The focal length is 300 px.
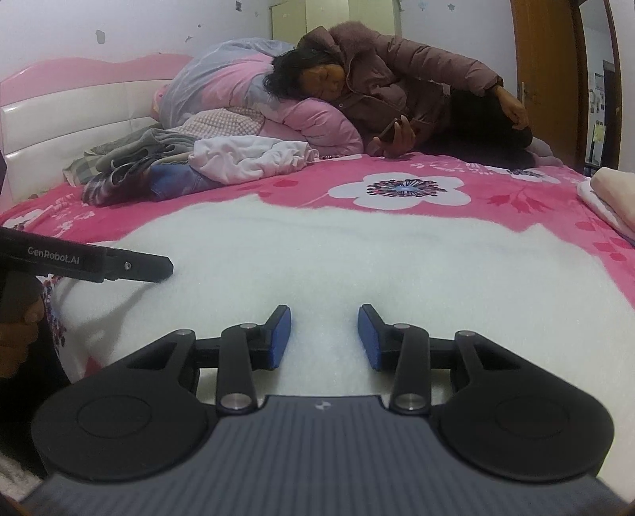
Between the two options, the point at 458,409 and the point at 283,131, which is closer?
the point at 458,409

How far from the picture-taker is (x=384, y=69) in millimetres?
787

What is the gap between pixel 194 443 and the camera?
42 millimetres

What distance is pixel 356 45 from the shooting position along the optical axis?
74.6 centimetres

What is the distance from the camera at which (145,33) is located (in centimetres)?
105.4

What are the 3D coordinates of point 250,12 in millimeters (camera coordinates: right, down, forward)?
(-584, -1882, 1785)

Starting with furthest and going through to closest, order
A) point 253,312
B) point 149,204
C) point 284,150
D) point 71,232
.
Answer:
point 284,150 → point 149,204 → point 71,232 → point 253,312

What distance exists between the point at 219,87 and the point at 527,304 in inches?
40.14

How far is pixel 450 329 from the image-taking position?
0.120 meters

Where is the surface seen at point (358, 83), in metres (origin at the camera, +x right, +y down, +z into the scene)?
(0.107, -0.496, 0.808)

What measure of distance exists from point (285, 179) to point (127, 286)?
47.8 centimetres

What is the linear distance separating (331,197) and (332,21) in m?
2.186

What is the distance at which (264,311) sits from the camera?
0.473 ft

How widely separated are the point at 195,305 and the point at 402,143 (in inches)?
27.53

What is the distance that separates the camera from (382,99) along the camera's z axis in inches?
32.28

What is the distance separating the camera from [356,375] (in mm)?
106

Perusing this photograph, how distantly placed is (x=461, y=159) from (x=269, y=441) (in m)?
0.892

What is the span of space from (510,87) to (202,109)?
91.50 inches

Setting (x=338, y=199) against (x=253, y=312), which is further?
(x=338, y=199)

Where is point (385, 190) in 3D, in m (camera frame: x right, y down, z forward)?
(0.110, -0.098, 0.510)

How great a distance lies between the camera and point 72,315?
134 millimetres

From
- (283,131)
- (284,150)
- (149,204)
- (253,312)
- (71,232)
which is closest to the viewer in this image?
(253,312)

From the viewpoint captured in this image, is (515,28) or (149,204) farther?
(515,28)
